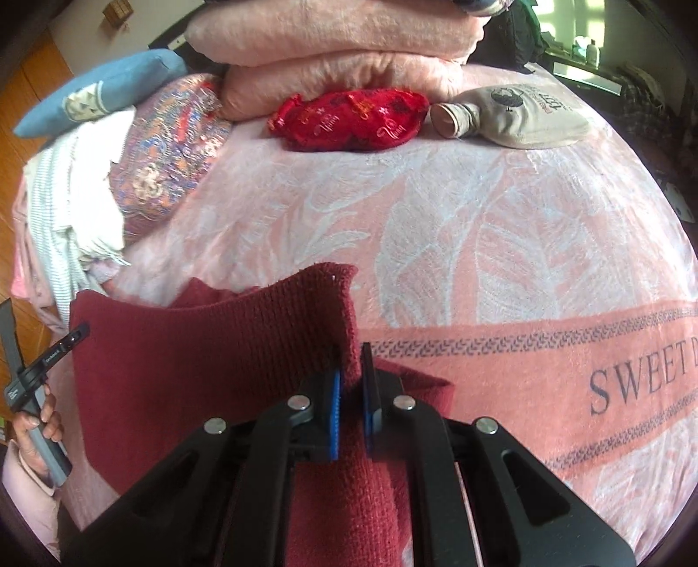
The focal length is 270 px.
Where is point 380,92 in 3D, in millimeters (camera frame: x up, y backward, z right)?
(332, -368, 52)

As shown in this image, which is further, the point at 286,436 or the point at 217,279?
the point at 217,279

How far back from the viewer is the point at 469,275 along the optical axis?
0.743ft

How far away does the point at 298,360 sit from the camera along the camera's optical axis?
13.9 centimetres

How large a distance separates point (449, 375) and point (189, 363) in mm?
200

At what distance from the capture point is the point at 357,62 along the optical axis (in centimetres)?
36.6

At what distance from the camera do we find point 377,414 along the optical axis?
0.252 feet

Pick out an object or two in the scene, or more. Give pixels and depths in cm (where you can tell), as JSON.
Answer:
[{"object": "sweater", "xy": [210, 362]}, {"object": "beige hot-water bottle cover", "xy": [519, 114]}, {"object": "red pouch", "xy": [354, 118], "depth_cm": 36.2}, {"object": "pink patterned blanket", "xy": [436, 227], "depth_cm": 26.2}]

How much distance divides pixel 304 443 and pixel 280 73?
0.62 m

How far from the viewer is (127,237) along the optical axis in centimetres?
33.3

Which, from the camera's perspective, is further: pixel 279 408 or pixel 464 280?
pixel 464 280

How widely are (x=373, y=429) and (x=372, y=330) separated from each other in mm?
154

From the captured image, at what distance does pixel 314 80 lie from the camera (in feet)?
1.36

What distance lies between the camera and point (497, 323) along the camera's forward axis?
199mm

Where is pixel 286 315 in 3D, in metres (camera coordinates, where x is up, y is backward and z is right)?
(-0.016, -0.145, -0.035)

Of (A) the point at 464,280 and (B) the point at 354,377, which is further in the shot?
(A) the point at 464,280

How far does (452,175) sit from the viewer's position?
0.29m

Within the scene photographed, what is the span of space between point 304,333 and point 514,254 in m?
0.21
